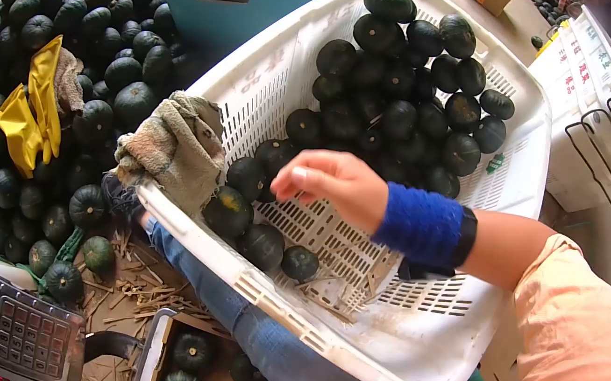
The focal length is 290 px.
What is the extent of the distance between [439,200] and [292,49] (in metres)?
0.316

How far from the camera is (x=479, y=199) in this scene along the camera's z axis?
0.521 meters

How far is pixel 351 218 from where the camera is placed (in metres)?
0.263

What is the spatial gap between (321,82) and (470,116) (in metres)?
0.338

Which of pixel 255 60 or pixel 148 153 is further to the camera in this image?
pixel 255 60

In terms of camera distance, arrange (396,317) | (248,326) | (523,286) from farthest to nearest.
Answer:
(396,317), (248,326), (523,286)

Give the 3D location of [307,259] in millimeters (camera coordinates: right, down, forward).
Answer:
(5, 138, 567)

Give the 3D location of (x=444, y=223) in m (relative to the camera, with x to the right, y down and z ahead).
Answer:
(0.131, 0.030, 0.247)

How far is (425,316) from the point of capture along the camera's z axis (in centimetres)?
40.7

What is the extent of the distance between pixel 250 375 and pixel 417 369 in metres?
0.273

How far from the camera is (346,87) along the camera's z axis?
583mm

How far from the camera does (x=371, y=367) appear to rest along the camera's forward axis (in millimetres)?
241

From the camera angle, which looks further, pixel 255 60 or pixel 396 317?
pixel 396 317

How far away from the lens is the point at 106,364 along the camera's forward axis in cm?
45.3

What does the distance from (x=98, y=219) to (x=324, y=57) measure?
0.587m

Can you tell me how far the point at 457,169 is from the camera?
22.61 inches

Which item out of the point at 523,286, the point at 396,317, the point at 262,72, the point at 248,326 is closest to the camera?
the point at 523,286

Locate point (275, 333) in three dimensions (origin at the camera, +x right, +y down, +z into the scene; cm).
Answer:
(-3.3, 16.3, 29.7)

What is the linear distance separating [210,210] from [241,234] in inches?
2.73

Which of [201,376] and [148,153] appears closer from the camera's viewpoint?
[148,153]

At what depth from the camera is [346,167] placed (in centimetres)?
26.7

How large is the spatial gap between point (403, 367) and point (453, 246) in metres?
0.216

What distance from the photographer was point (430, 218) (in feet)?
0.813
